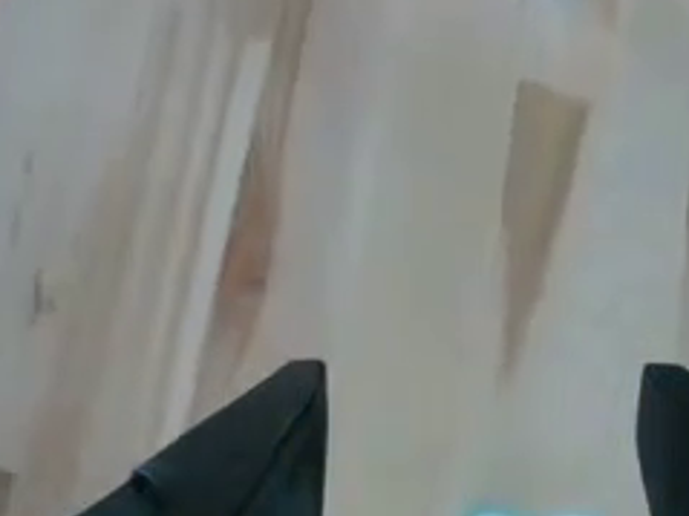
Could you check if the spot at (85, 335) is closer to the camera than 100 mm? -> no
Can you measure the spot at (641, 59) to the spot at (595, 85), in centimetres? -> Approximately 2.7 cm.
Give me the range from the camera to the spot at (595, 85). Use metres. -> About 0.358 m.
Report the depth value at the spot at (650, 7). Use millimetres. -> Roughly 374 mm from the viewpoint.
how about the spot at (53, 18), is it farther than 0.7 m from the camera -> no
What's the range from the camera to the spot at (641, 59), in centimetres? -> About 36.7 cm.
